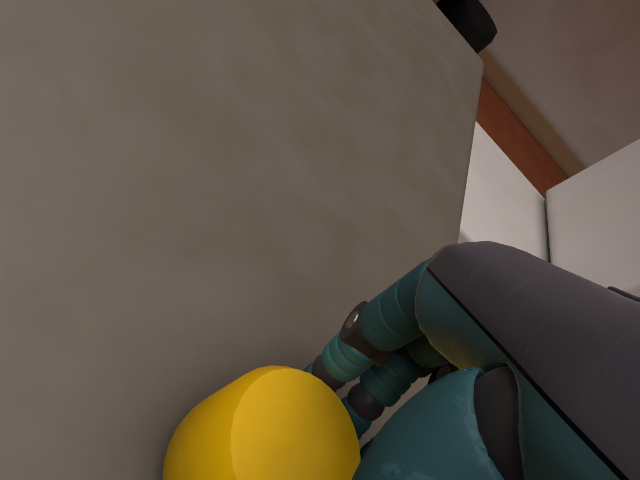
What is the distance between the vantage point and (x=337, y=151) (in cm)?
33.0

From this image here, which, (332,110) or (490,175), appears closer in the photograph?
(332,110)

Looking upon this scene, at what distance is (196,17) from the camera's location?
296 mm

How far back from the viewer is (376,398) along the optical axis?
172 millimetres

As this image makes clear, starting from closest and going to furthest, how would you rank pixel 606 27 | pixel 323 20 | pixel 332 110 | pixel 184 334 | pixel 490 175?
pixel 184 334 < pixel 332 110 < pixel 323 20 < pixel 490 175 < pixel 606 27

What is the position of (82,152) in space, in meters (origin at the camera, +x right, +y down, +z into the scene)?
(-0.097, -0.036, 0.202)

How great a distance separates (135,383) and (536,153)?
12.147 ft

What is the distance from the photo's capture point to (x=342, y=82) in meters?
0.38

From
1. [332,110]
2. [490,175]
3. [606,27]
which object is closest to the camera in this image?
[332,110]

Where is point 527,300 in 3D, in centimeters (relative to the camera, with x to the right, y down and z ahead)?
(3.6, 1.1, 8.6)

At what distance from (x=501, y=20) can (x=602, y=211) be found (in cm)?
249.9

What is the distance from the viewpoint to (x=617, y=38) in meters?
3.09

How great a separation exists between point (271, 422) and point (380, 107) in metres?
0.31

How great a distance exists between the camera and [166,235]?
0.21m

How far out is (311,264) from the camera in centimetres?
26.1

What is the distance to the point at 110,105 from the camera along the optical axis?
22.2 centimetres

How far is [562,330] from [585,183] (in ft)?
4.70

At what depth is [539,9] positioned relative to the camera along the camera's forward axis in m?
3.12

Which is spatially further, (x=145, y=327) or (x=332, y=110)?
(x=332, y=110)

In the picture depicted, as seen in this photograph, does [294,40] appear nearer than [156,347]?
No

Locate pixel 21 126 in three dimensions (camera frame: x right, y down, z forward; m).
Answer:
(-0.115, -0.044, 0.189)

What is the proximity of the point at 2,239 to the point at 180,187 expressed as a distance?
0.08 metres

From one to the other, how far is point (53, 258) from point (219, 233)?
2.89 inches
